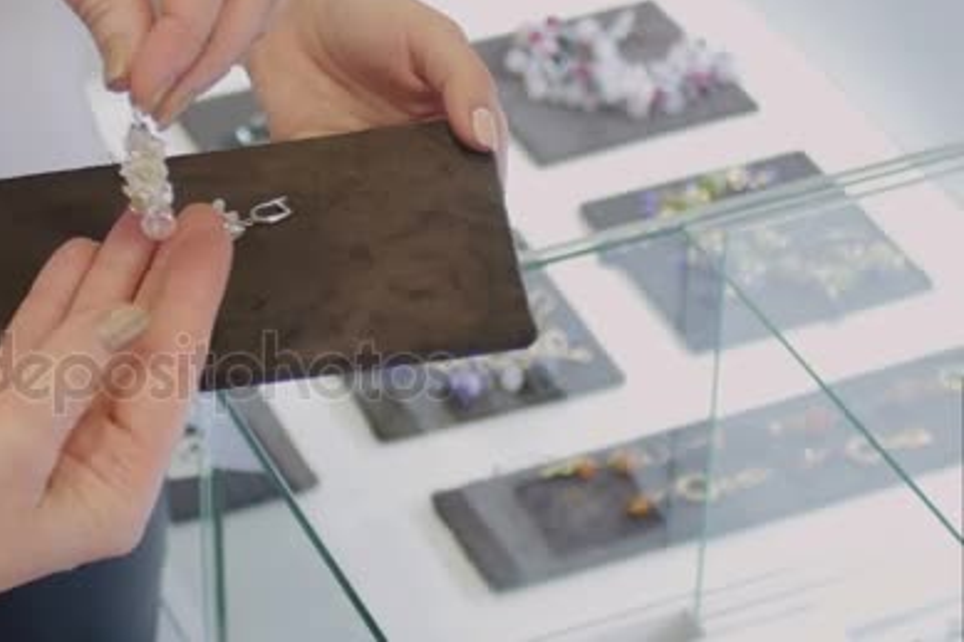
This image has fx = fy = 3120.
The width of the white pearl jewelry at <147, 179> is 14 millimetres.
The physical length of the white pearl jewelry at <147, 179> comes to roughly 44 millimetres.
The camera depth at the white pearl jewelry at <147, 179> is 1040 millimetres.
